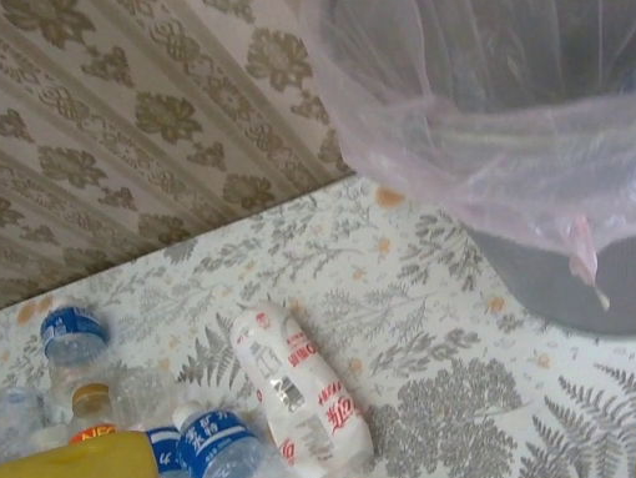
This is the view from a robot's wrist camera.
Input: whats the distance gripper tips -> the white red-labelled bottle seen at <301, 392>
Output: 37.6 cm from the fingertips.
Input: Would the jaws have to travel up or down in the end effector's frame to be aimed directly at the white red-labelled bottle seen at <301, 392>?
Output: Move the gripper down.
